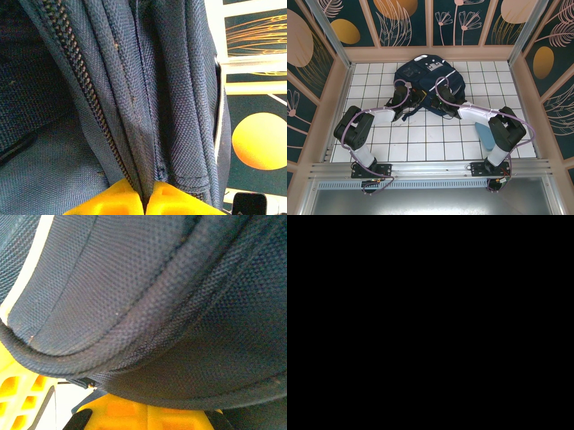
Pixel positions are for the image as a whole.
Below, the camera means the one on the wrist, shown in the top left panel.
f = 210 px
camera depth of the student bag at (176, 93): 8.6 cm.
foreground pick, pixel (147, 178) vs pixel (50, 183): Pixel (147, 178).
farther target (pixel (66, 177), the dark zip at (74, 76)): Pixel (66, 177).
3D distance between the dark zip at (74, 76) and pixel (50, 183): 6.9 cm.
